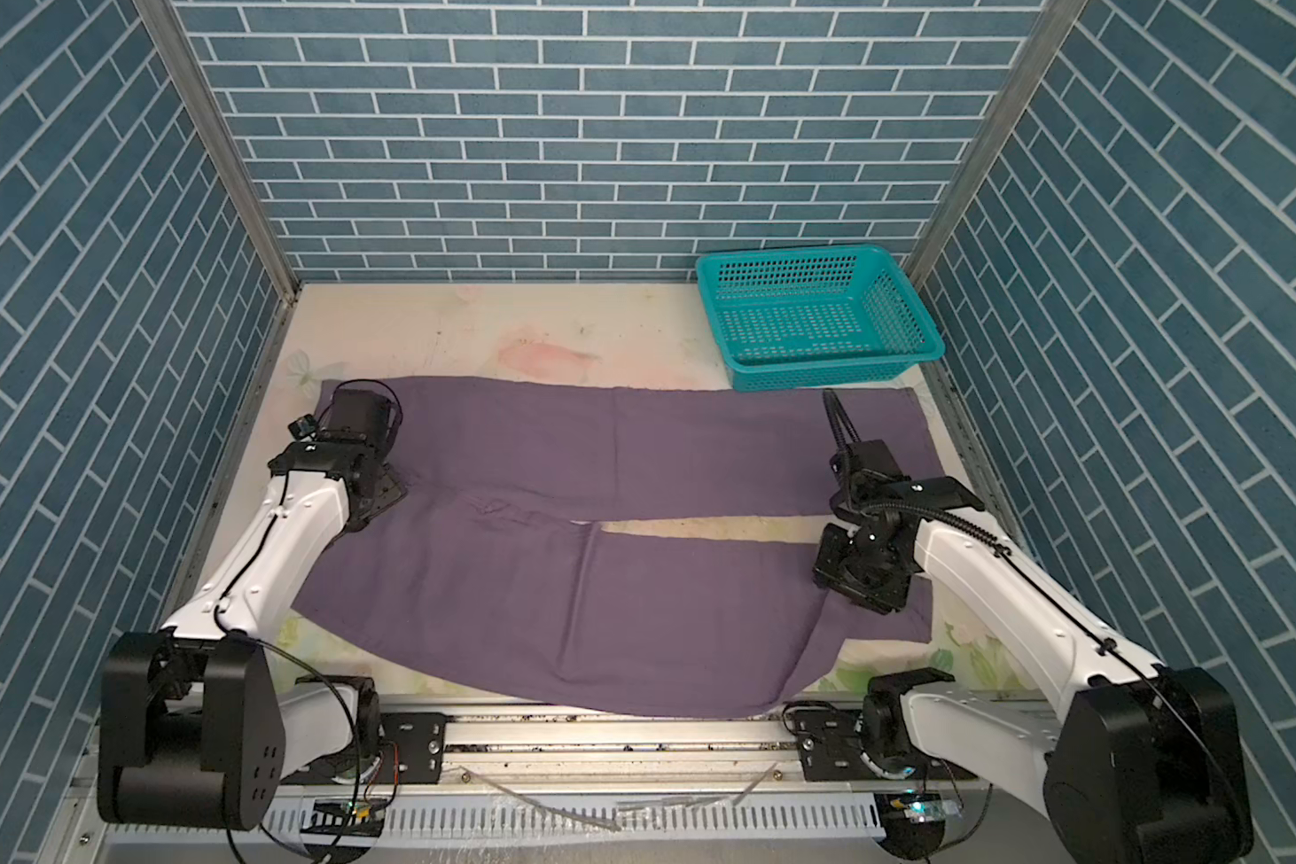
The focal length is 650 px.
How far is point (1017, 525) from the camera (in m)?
0.986
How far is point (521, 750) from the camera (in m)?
0.763
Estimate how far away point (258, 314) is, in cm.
118.3
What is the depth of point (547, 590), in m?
0.856
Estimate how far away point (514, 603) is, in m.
0.852
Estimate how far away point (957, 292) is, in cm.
113.0
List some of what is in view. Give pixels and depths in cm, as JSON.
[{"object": "white slotted cable duct", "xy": [765, 817], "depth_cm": 71.3}]
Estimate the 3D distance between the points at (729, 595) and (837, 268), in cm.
61.9
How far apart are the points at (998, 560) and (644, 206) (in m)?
0.765
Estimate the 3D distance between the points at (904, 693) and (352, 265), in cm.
107.8
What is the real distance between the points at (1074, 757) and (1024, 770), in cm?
8.3
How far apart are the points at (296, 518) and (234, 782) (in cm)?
18.3
